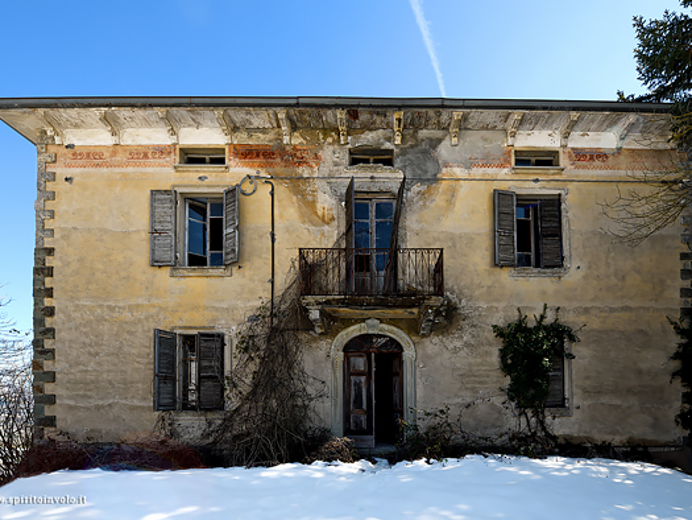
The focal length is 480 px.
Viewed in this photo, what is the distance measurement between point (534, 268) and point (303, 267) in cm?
453

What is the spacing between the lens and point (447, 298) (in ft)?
30.1

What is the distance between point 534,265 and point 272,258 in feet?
17.5

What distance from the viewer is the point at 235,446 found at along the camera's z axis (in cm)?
821

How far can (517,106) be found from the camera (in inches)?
355

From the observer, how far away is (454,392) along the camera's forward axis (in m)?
8.99

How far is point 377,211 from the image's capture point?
9.70 m

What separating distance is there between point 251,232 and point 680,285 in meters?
8.62

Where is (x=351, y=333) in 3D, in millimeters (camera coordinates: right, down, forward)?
(110, 1421, 9246)

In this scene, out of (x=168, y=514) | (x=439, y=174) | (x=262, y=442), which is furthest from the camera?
(x=439, y=174)

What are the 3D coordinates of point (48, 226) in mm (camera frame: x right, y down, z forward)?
(-5845, -662, 9592)

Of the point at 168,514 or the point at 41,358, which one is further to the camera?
the point at 41,358

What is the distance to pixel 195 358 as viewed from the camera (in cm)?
939

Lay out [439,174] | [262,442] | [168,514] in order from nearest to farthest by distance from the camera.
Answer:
[168,514] < [262,442] < [439,174]

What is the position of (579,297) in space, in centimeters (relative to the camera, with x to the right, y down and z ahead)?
(461, 74, 921)

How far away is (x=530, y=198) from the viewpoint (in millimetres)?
9672

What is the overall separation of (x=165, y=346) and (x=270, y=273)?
2.34m

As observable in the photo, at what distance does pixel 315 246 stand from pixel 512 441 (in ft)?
17.1

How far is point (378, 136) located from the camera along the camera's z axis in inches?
382

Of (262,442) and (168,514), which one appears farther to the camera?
(262,442)

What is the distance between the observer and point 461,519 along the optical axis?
17.0ft

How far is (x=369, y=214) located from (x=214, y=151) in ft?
11.4
